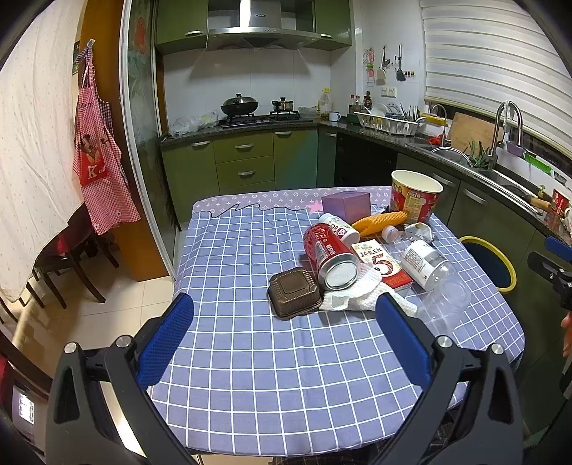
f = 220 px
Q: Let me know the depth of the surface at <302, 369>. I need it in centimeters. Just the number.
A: 22.1
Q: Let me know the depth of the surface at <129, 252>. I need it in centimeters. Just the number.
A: 111.8
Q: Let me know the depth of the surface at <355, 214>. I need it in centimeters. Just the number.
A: 43.0
